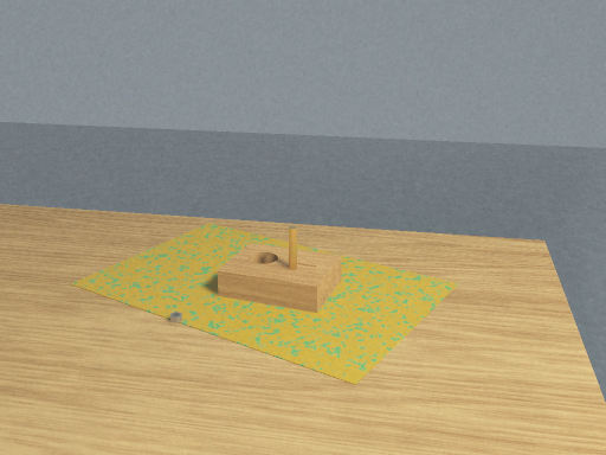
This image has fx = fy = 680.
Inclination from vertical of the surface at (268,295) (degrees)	0
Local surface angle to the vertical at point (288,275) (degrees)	87
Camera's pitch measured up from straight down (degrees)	70
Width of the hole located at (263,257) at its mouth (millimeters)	37
